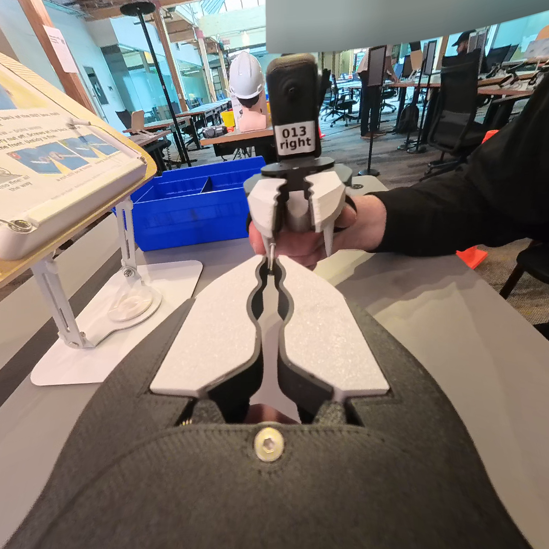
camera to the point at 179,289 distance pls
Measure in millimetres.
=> 374 mm
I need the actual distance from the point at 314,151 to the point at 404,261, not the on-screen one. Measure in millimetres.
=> 215 mm
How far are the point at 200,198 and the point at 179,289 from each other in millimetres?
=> 160 mm
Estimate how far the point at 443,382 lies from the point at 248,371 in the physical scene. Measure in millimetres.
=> 233 mm
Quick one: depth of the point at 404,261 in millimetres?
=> 362 mm
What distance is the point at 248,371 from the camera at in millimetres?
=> 68 mm
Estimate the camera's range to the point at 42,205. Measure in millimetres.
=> 187 mm
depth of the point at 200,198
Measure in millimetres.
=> 416 mm
